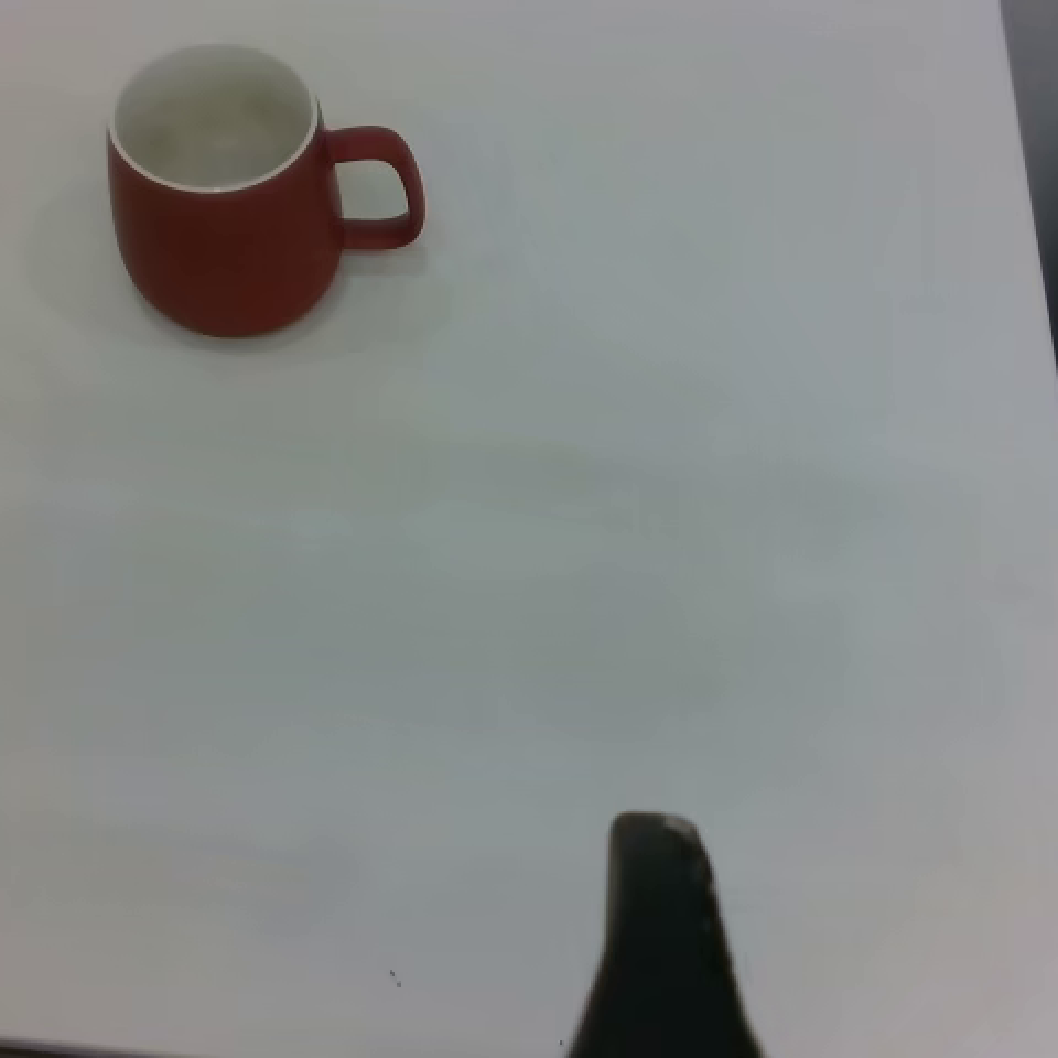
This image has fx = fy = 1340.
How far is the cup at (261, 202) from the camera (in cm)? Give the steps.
Real size ≈ 11.2 cm
Endpoints: (163, 57), (324, 294)
Size in pixels = √((324 - 163)² + (294 - 57)²) = 287 px
Depth = focal length · real size / size in pixels = 1340 · 11.2 / 287 = 52.3 cm
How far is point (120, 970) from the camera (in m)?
0.452
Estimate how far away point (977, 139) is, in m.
0.648
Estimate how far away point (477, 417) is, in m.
0.563
